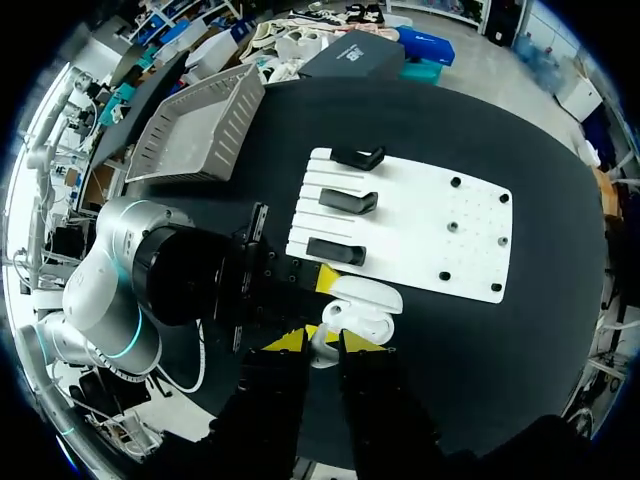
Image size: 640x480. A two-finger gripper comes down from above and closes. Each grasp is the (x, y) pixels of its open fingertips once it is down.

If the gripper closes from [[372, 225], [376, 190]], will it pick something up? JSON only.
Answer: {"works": true}

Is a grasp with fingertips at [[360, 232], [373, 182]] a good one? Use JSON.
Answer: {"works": true}

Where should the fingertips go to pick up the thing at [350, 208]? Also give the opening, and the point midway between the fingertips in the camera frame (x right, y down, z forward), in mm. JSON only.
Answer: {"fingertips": [[346, 222], [352, 189]], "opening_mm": 43, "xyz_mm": [31, -56, 250]}

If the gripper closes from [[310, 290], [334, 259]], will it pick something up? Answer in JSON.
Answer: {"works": false, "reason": "finger_hits_object"}

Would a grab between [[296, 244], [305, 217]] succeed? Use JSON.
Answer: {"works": false, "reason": "misses"}

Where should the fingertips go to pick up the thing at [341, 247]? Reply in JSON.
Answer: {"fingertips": [[334, 270], [341, 235]]}

